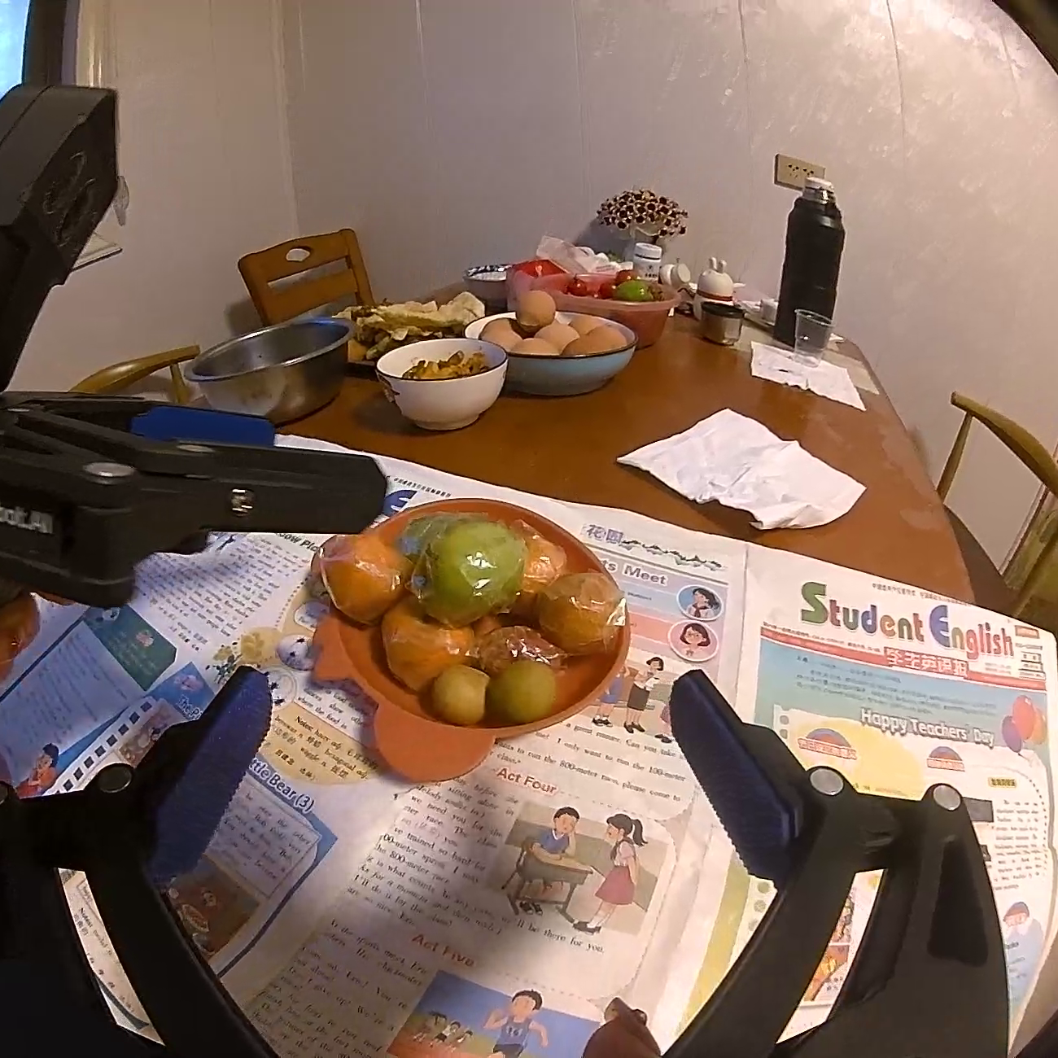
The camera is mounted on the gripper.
**Range to the orange bowl at <423, 747> in centimetres?**
17.4

**Range to the plastic cup at <811, 328> in centimetres?**
55.8

**Range to the steel bowl at <278, 373> in centimetres?**
40.5

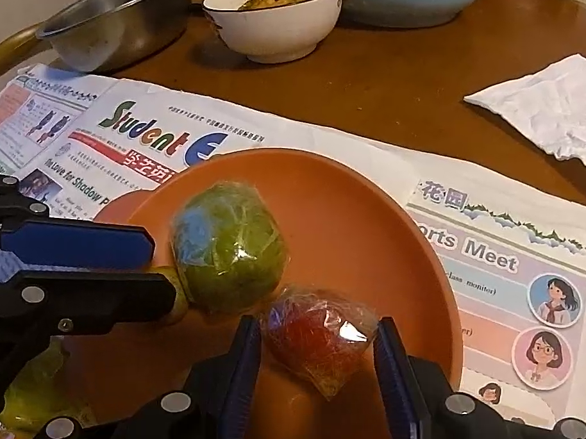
**Range to the green fruit at <229, 252> in centimetres?**
13.2

